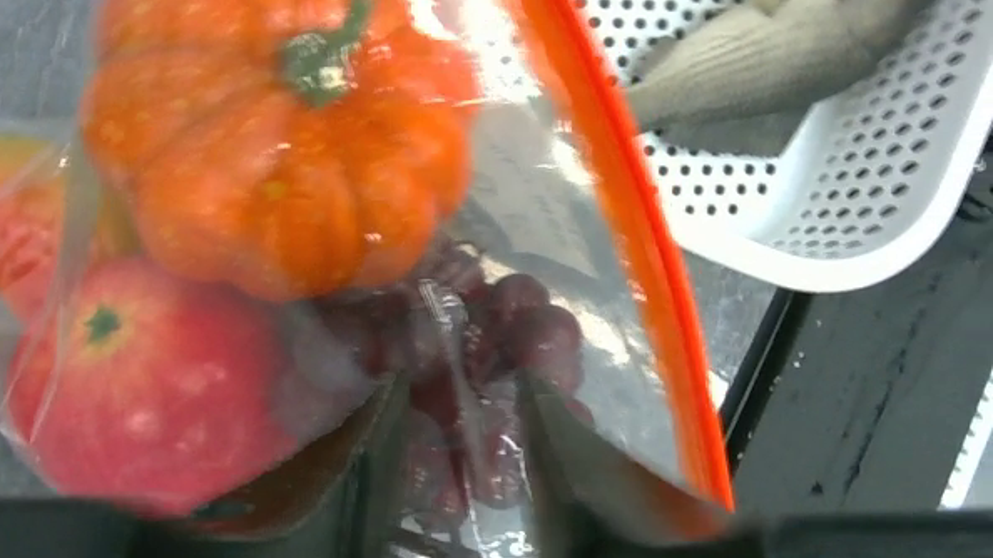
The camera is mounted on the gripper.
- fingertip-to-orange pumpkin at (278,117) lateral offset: left 4 cm
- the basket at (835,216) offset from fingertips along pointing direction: 15 cm
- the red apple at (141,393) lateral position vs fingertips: left 8 cm
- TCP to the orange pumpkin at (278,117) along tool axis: 3 cm
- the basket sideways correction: right 18 cm
